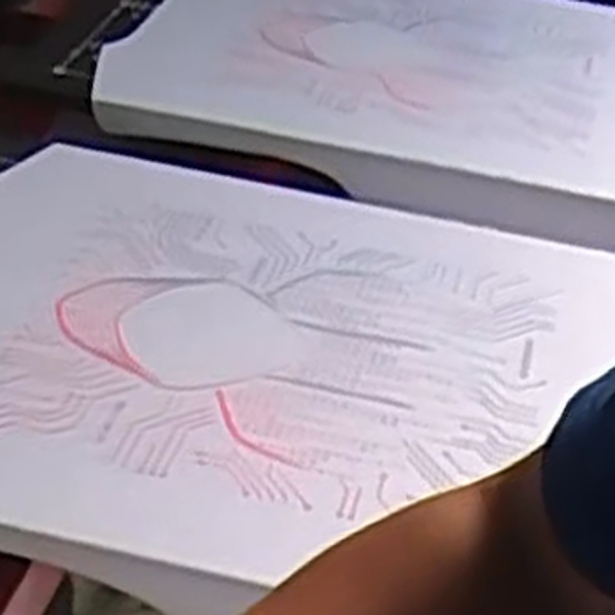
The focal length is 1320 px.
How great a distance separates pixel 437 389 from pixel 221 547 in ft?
0.687

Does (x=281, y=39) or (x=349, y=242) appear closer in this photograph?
(x=349, y=242)

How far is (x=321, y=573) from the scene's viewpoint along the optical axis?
44.9 centimetres

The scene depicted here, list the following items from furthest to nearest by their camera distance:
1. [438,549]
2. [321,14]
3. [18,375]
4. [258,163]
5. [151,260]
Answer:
[321,14], [258,163], [151,260], [18,375], [438,549]

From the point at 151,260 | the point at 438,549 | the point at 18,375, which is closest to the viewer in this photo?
the point at 438,549

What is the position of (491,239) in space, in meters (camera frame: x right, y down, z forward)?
(0.144, -0.054, 1.028)

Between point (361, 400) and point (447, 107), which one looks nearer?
point (361, 400)

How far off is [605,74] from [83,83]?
51.2cm

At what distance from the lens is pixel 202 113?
1.172 metres

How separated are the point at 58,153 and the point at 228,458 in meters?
0.395

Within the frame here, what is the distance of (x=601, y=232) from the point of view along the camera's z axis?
1.081m

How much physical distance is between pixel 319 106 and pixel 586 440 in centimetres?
80.4

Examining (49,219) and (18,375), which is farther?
(49,219)

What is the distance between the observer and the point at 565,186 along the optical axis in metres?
1.170

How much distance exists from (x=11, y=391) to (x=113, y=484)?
0.112m

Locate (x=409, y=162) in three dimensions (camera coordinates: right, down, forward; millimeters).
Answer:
(88, -126, 1142)

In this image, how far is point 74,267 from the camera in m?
0.949

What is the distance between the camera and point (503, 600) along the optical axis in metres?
0.443

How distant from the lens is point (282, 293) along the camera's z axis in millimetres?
950

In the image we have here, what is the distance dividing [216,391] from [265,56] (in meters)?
0.511

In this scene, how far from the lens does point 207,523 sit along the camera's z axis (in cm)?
75.6

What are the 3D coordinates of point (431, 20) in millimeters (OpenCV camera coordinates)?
(134, -310, 1415)

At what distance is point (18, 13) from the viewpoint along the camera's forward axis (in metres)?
1.338
